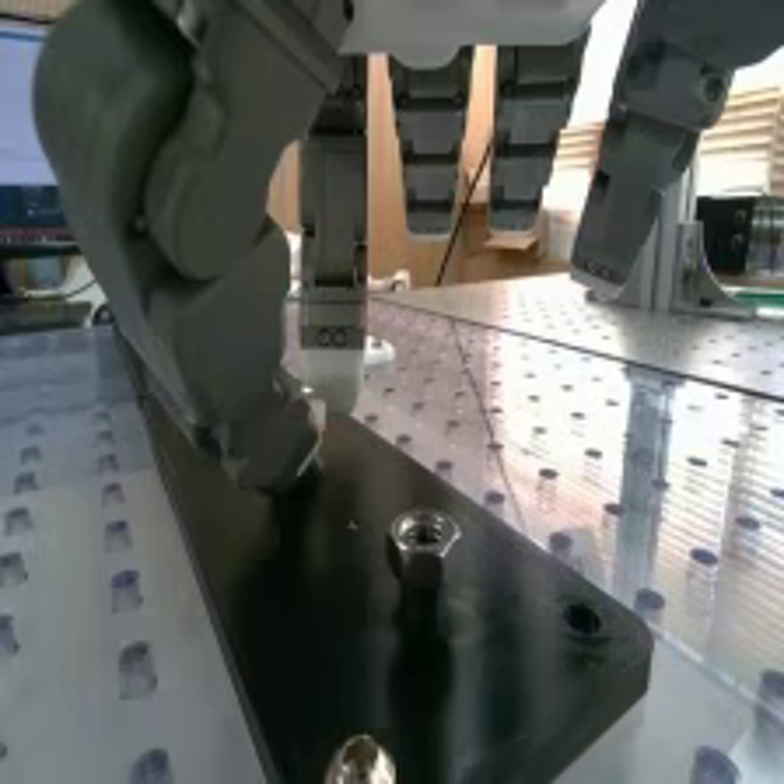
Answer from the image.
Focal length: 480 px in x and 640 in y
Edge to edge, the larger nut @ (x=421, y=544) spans 0.011 meters.
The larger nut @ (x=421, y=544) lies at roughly 0.094 meters from the camera.
